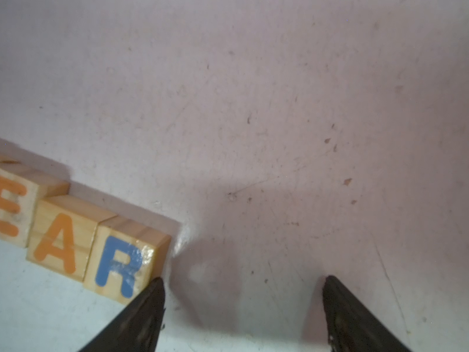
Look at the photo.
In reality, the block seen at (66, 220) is 1.2 inches wide.
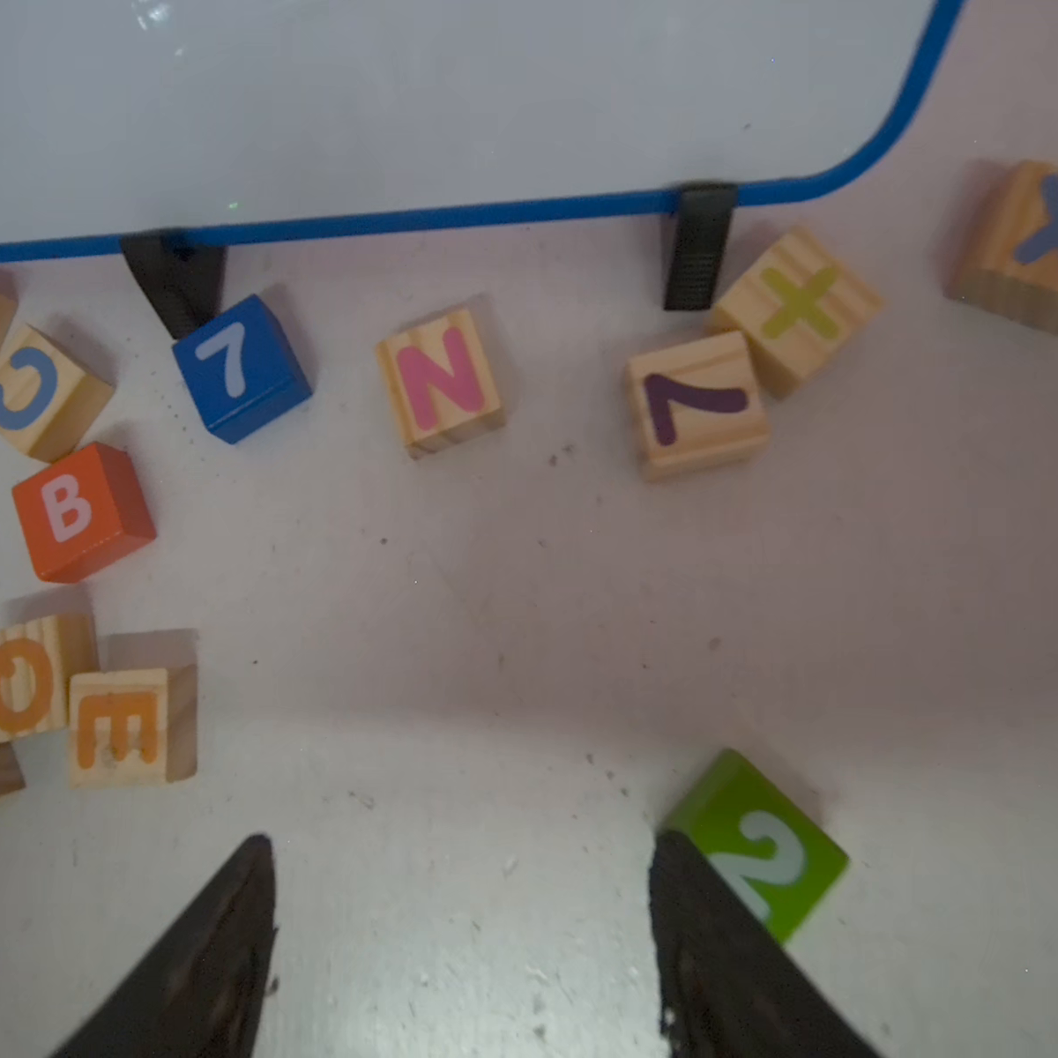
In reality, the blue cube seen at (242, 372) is 1.3 inches wide.
